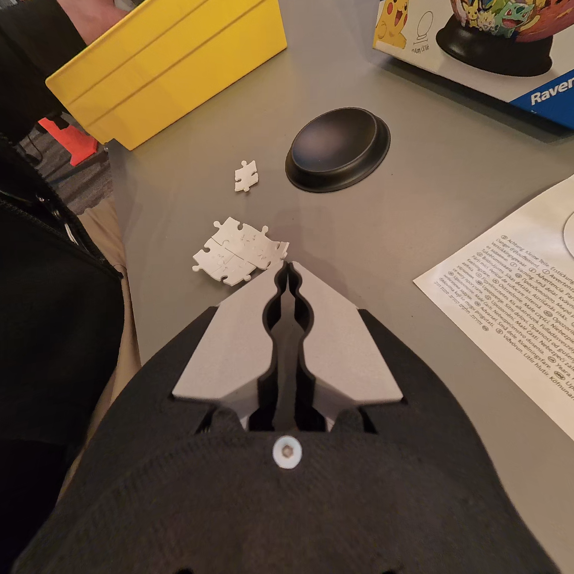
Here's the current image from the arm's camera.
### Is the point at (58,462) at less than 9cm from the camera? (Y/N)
N.

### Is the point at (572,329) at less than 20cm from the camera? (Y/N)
Y.

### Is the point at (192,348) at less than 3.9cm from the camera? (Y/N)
N.

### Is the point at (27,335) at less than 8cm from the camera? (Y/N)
N.

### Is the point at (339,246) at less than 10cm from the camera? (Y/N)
N.

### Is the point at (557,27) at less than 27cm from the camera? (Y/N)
Y.

